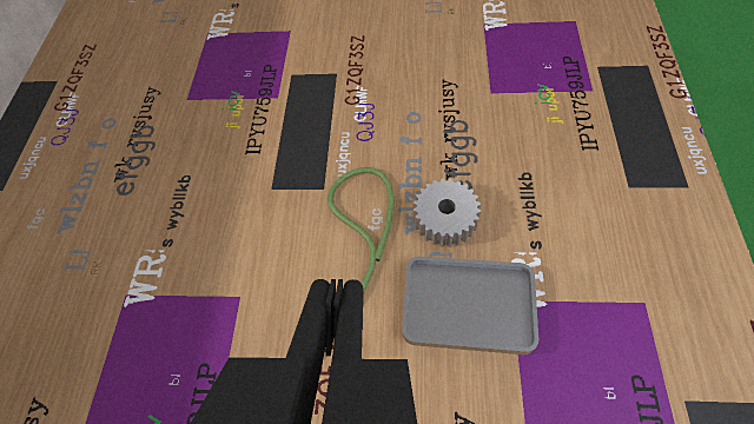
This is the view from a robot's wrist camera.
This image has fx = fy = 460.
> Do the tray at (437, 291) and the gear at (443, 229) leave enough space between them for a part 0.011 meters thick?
Yes.
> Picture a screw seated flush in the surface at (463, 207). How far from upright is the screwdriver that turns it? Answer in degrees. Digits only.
0
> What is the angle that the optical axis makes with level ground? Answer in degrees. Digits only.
61
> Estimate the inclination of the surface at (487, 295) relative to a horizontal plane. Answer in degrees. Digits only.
0
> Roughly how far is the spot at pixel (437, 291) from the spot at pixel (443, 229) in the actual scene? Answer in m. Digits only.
0.053
